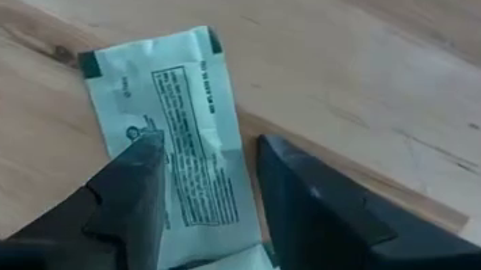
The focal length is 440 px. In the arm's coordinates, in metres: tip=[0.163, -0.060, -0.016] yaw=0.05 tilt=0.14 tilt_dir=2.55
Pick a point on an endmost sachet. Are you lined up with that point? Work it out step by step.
Endmost sachet: pixel (168, 107)
Where the gripper would land: (218, 155)
Gap right in the image ~ -0.011 m
Gap up in the image ~ 0.014 m
Image right, in the arm's axes = (cos(yaw), sin(yaw)) = (cos(0.05), sin(0.05)) = (0.999, 0.050)
Image up, in the arm's axes = (-sin(yaw), cos(yaw)) = (-0.050, 0.999)
Move = gap right * image right + gap up * image up = -0.011 * (0.999, 0.050) + 0.014 * (-0.050, 0.999) = (-0.012, 0.013) m
Target = tip + move = (0.163, -0.060) + (-0.012, 0.013) = (0.151, -0.047) m
Length of the move = sqrt((-0.012)**2 + 0.013**2) = 0.018 m
Lined up (within 0.02 m)? 0.018 < 0.02, so yes
